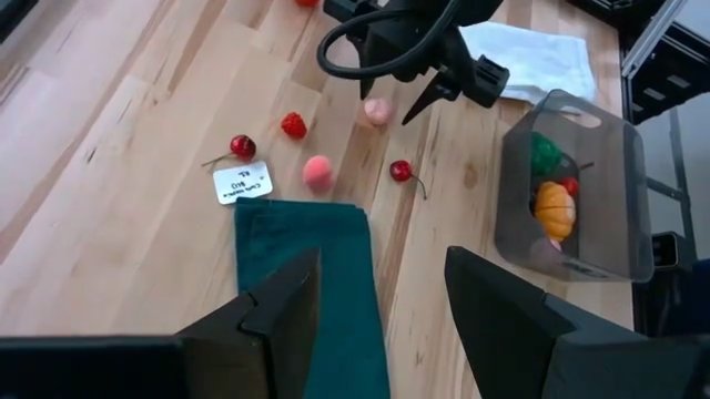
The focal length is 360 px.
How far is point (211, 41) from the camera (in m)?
0.379
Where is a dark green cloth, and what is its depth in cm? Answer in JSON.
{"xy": [282, 226], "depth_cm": 32.7}
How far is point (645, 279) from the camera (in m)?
0.354
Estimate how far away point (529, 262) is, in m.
0.391
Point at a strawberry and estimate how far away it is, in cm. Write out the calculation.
Position in the image: (294, 128)
Opposite edges: (285, 116), (304, 135)
Size in the image = √((304 − 285)² + (135 − 116)²) = 27 px
Real size ≈ 2.7 cm
Depth = focal length × real size ÷ size in the image = 360 × 2.7 ÷ 27 = 36.0 cm
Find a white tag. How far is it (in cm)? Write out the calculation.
Position in the image: (245, 181)
Opposite edges: (215, 189), (268, 177)
Size in the image = √((268 − 215)² + (189 − 177)²) = 54 px
Real size ≈ 4.9 cm
Depth = focal length × real size ÷ size in the image = 360 × 4.9 ÷ 54 = 32.7 cm
